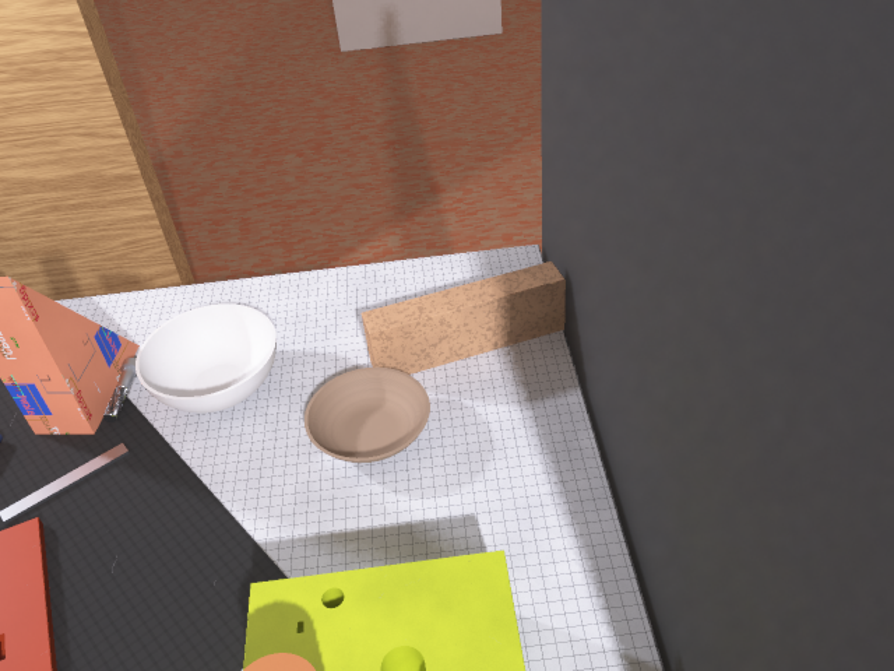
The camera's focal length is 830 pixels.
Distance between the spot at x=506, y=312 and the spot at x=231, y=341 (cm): 27.0
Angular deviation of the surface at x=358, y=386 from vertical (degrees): 41
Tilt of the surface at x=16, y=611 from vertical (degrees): 90
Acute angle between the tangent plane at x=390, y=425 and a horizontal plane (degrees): 0
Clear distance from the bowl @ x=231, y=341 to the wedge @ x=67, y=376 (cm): 3.6
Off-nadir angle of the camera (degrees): 48
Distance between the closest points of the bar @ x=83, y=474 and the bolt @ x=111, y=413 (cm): 2.8
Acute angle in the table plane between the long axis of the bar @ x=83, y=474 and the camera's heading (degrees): 55
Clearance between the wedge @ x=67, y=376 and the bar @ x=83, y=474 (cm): 3.2
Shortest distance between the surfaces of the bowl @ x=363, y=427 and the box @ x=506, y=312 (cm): 0.5
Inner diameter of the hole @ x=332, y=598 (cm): 1.4
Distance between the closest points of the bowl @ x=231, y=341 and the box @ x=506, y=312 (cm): 8.0
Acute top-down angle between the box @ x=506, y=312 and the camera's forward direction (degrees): 76
